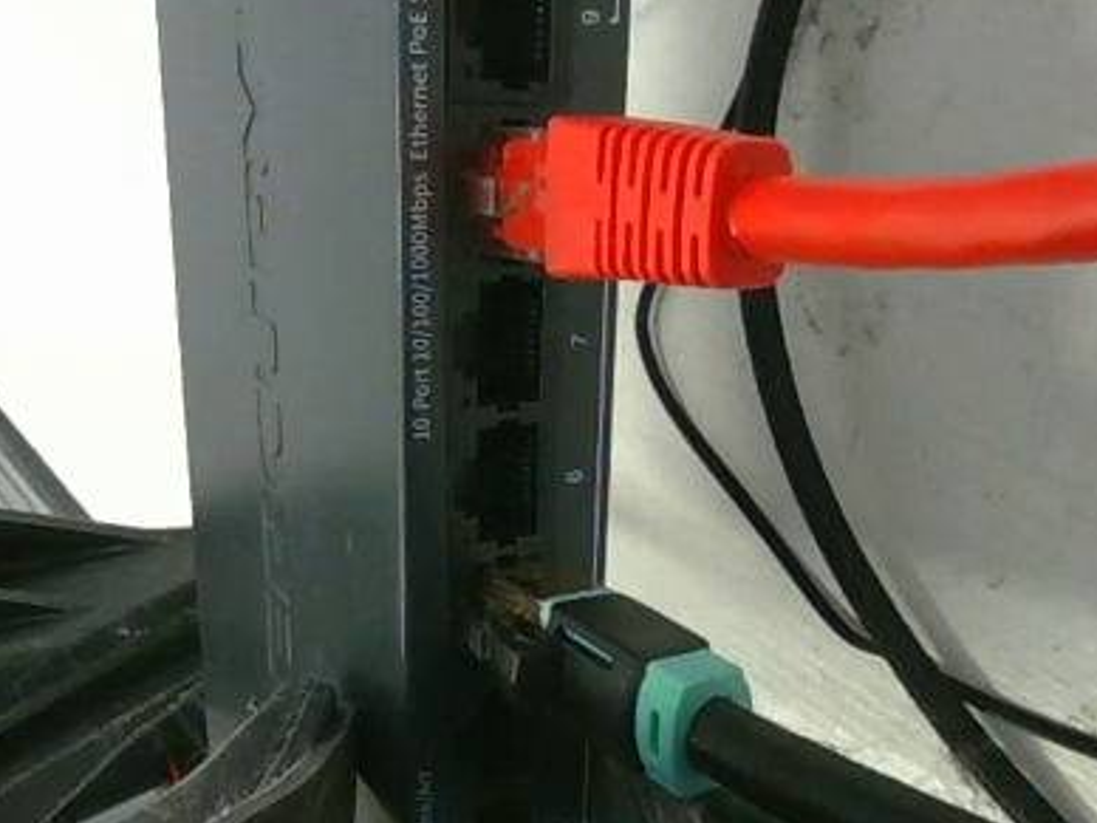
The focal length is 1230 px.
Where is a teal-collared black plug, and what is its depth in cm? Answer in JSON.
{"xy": [643, 671], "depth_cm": 10.5}
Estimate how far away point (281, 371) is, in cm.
13.9
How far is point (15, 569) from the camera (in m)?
0.255
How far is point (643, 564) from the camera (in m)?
0.286
